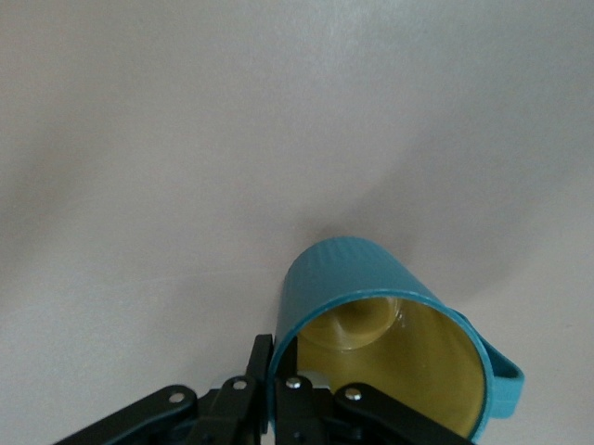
depth offset the point at (151, 114) relative to the point at (290, 408) (mm):
110
straight-line distance the cup located at (372, 307) to the point at (315, 89) (mm):
131
point-to-point distance the point at (495, 19)–the point at (290, 408) (mm):
219
the point at (83, 65) range from camera (mm):
207
the cup located at (372, 307) depth estimate (mm):
212
measured depth of the point at (315, 89) (mm):
206
